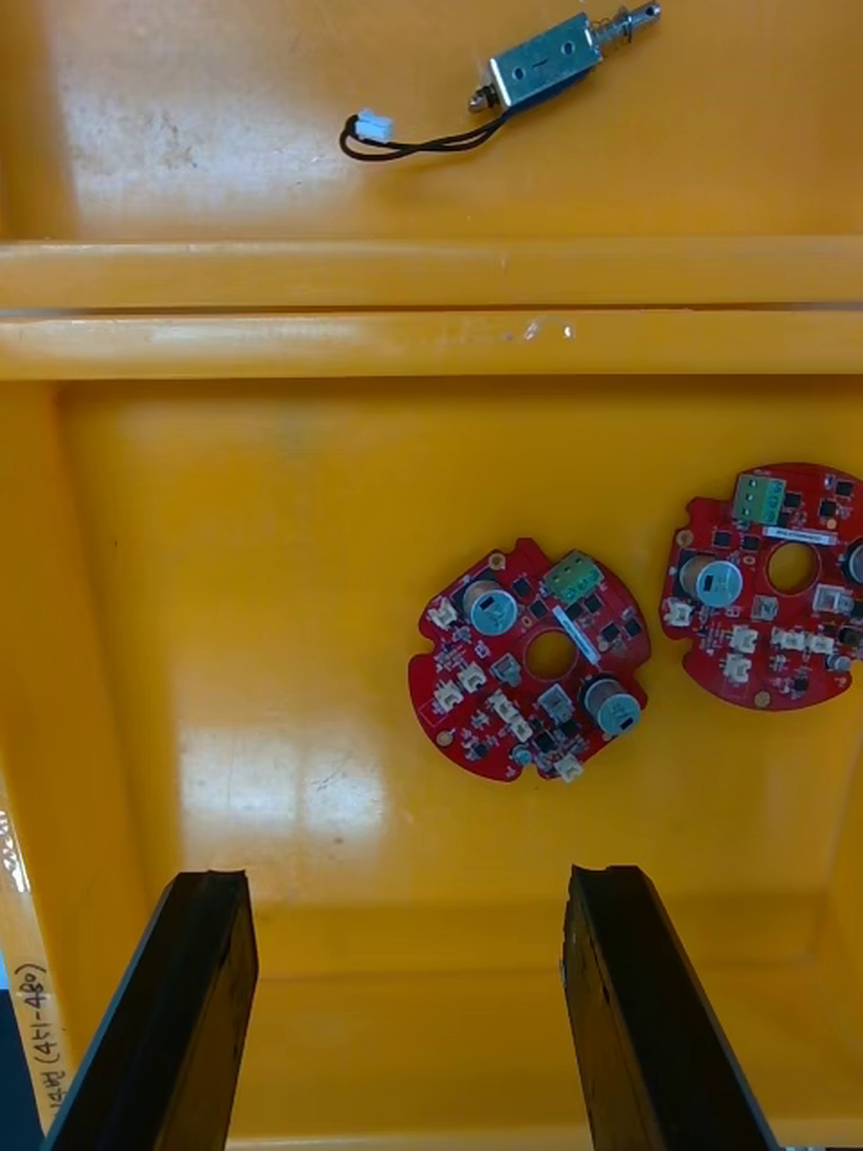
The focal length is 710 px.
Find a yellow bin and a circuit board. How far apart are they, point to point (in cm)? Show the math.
Yellow bin: at (241, 421), depth ≈ 23.9 cm
Circuit board: at (477, 693), depth ≈ 25.8 cm
Gap across the image ≈ 12.5 cm
Depth gap = 25.8 − 23.9 = 1.9 cm
Straight-line distance = √(gap across the image² + depth gap²) = √(12.5² + 1.9²) = 12.6 cm
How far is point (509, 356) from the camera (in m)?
0.173
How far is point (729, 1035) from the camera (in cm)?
29.7
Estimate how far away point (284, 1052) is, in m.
0.289
